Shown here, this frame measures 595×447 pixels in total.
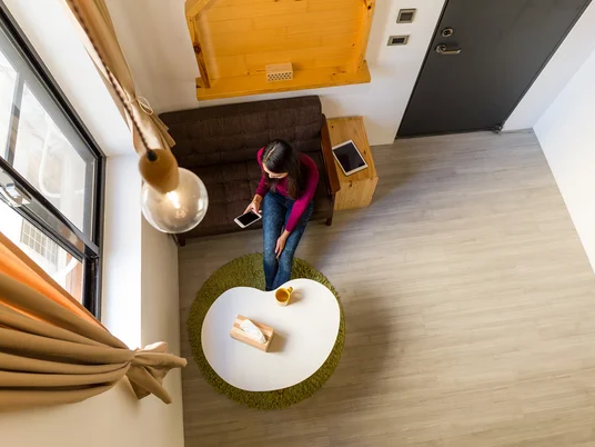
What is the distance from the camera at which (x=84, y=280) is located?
2.63 m

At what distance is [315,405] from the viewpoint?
3.28 meters

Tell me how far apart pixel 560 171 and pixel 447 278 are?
1.39 metres

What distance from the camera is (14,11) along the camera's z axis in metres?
2.11

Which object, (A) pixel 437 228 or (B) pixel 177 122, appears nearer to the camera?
(B) pixel 177 122

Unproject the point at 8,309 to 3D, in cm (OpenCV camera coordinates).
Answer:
(-74, 22, 123)

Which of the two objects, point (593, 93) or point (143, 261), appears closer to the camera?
point (143, 261)

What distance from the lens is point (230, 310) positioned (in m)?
3.06

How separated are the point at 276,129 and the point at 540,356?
2501 millimetres

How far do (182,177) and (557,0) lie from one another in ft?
9.78

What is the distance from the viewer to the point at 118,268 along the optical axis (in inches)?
108

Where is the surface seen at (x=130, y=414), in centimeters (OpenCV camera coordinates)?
(-82, 93, 235)

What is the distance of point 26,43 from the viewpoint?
7.33ft

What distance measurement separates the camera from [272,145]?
2.86 metres

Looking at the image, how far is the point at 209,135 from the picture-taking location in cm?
338

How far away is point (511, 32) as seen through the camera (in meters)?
3.34

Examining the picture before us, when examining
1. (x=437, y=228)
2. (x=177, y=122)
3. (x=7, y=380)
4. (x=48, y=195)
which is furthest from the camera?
(x=437, y=228)

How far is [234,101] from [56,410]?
7.75 ft

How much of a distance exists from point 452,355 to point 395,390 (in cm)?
50

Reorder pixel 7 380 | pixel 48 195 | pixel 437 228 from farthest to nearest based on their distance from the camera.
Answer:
1. pixel 437 228
2. pixel 48 195
3. pixel 7 380

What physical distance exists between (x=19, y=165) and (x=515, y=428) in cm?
341

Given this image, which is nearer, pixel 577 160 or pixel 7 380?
pixel 7 380

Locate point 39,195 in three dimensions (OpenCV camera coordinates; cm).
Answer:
(-120, -13, 223)
